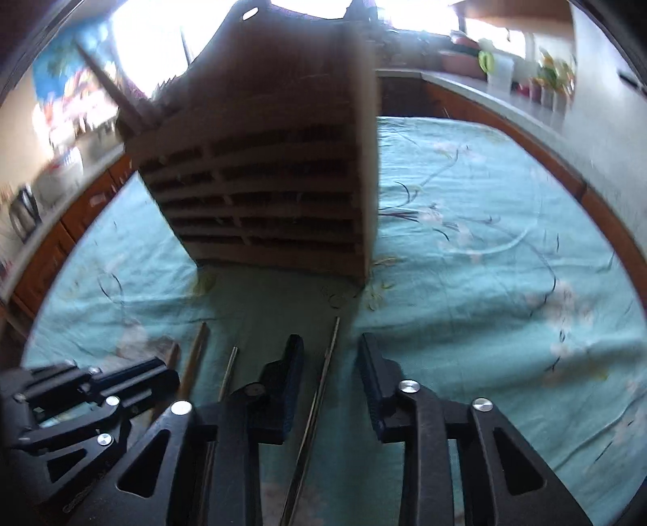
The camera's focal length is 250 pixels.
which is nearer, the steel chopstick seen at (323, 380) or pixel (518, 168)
The steel chopstick seen at (323, 380).
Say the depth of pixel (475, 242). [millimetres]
158 millimetres.
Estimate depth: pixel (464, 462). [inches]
2 inches.
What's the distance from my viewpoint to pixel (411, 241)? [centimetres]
17 centimetres.
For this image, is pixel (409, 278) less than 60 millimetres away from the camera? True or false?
False.
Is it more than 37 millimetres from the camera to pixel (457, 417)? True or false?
True.
